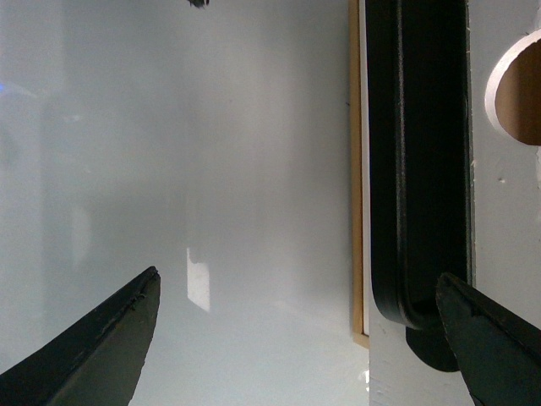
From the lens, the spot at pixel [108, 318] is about 75 mm away.
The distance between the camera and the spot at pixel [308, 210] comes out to 300 mm.
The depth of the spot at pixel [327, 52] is 311 mm.
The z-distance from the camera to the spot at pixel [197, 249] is 248 mm.
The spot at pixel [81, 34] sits 209 mm from the camera.
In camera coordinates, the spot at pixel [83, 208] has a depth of 209 mm.
